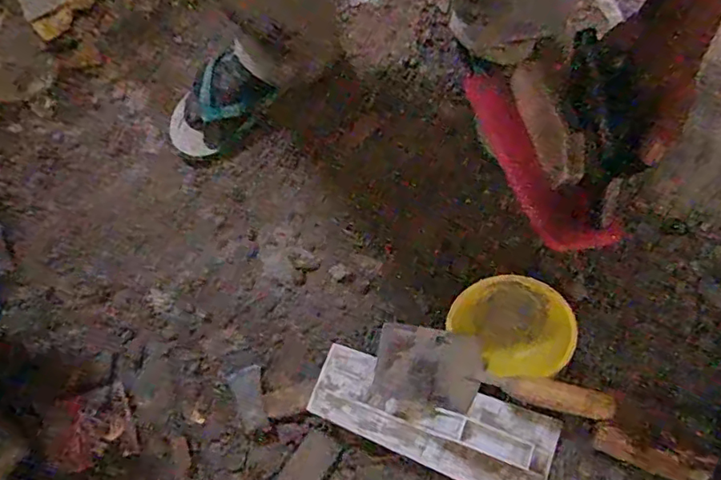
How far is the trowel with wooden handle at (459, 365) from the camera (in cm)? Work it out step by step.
Opposite edges: (376, 363), (616, 401)
Physical span ~ 28.5 cm
Span in pixels = sqrt((616 - 376)**2 + (401 - 363)**2) = 243 px
Focal length ~ 550 px
Distance from the camera = focal length * physical span / span in pixels = 550 * 28.5 / 243 = 64.5 cm
